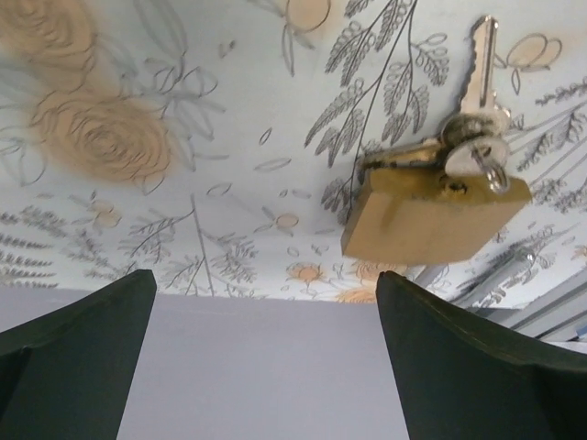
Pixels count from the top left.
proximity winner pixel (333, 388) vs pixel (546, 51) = pixel (546, 51)
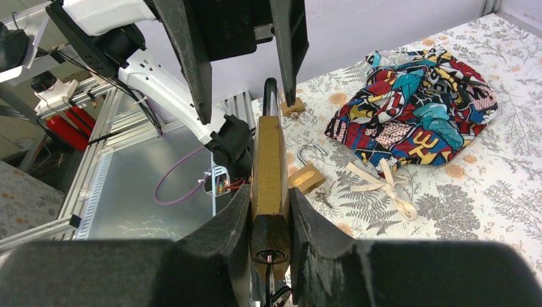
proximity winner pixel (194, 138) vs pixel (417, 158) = pixel (417, 158)
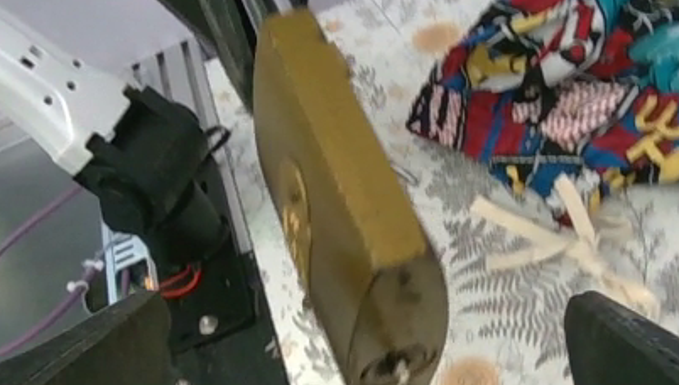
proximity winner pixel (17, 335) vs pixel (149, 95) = pixel (149, 95)
